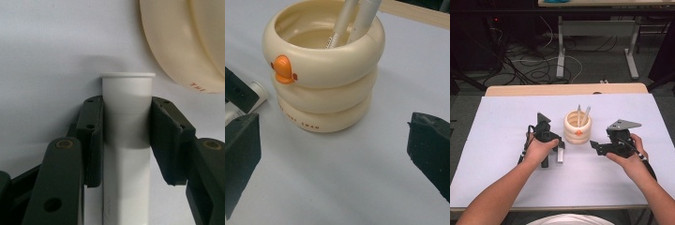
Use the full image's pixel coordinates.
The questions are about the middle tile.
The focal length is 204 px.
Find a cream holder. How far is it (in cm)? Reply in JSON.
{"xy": [326, 70], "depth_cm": 14.1}
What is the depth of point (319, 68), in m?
0.140
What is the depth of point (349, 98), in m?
0.168
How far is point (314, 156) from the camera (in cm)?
19.8
